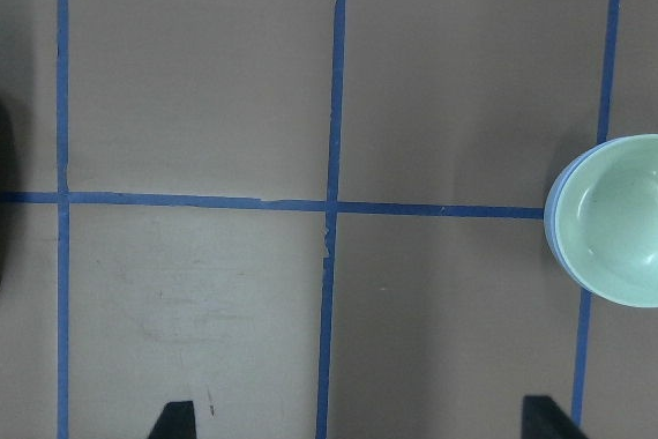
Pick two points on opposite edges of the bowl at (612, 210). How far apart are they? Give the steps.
Physical size ≈ 12.7 cm
Edge pixels: (611, 141), (611, 299)
Apparent size = 299 - 141 = 158 px
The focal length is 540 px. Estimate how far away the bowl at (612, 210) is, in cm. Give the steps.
Depth = focal length × physical size / apparent size = 540 × 12.7 / 158 = 43.4 cm
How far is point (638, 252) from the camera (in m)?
0.477
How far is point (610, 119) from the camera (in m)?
0.483
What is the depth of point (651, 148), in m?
0.434
